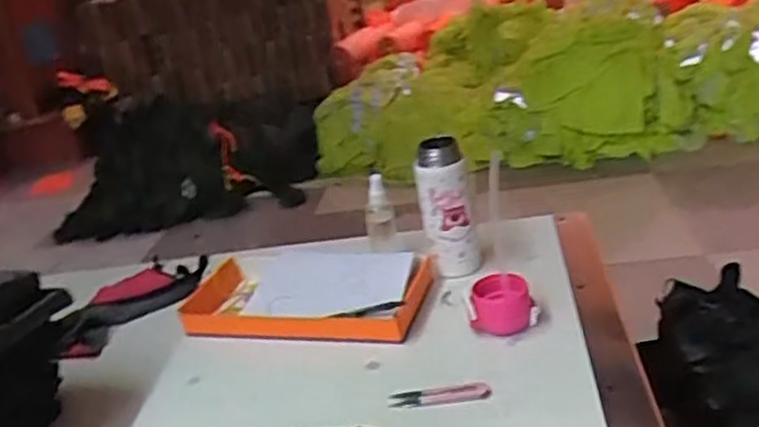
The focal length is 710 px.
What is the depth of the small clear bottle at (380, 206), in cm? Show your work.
Opposite edges: (376, 171), (383, 251)
Physical size ≈ 11.3 cm
Size in the image = sqrt((383 - 376)^2 + (251 - 171)^2) = 80 px
Distance = focal length * physical size / size in the image = 710 * 11.3 / 80 = 100.3 cm
